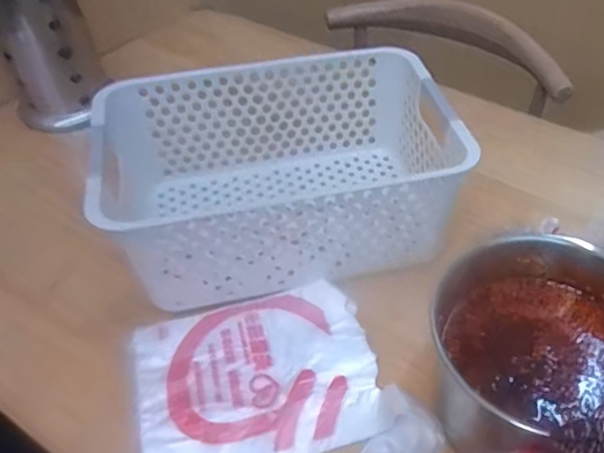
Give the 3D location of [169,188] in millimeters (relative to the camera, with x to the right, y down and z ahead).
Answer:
(-135, -38, 612)

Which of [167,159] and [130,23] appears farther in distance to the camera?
[130,23]

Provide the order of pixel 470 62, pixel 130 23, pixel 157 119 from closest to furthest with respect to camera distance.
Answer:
1. pixel 157 119
2. pixel 130 23
3. pixel 470 62

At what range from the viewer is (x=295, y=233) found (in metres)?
0.569

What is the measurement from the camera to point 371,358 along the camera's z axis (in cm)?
44.6

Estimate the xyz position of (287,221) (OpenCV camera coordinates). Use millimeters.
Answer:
(-14, -5, 576)

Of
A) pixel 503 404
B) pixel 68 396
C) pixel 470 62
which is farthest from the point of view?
pixel 470 62

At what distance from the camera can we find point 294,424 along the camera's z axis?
1.355 ft

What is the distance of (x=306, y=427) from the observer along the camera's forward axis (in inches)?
16.19

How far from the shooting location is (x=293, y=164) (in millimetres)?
625

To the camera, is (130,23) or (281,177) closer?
(281,177)

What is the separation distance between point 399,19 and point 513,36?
18.8 cm

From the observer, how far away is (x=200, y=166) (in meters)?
0.617

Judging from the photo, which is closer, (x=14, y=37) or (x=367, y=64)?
(x=367, y=64)

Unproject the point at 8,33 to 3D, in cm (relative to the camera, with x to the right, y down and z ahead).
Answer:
(-31.2, -20.5, 66.2)

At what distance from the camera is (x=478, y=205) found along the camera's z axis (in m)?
0.570

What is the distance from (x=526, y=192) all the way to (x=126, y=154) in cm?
41.0

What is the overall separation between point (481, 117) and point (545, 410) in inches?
17.02

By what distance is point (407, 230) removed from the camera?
1.542 ft

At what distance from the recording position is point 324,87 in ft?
1.934

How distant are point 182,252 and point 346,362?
0.524ft

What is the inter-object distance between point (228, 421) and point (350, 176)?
11.77 inches

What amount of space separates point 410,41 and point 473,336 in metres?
1.057
